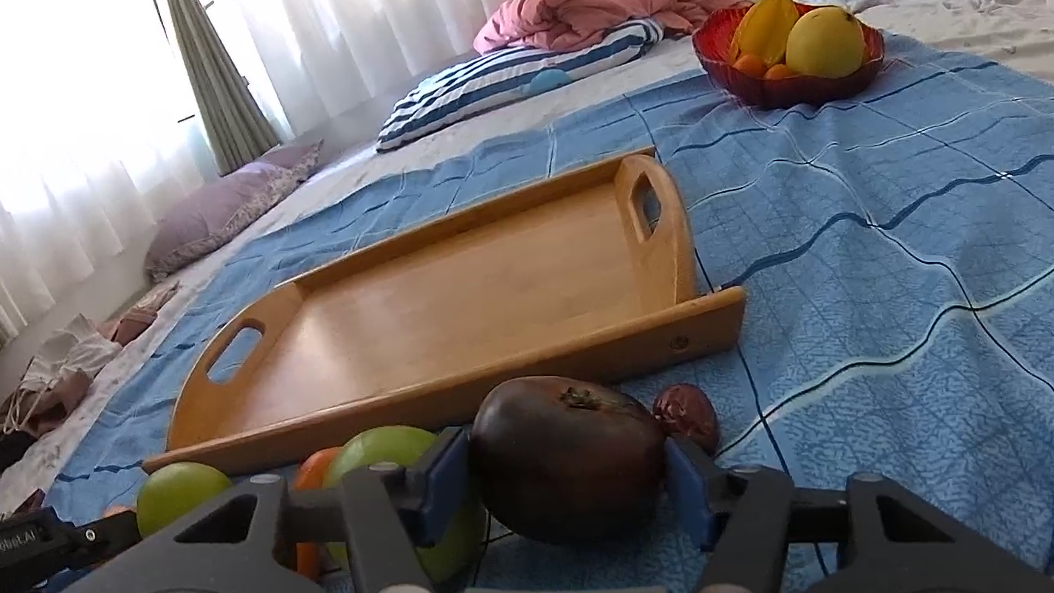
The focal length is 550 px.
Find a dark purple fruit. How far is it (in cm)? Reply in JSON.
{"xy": [567, 458], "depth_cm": 12.2}
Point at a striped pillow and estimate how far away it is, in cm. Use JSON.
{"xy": [505, 75], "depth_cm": 114.6}
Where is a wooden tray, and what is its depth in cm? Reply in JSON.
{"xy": [559, 275], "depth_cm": 32.7}
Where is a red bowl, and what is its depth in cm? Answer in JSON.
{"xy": [711, 42], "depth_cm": 56.6}
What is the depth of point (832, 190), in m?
0.29
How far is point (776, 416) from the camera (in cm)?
16.9
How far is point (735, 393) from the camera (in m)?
0.20
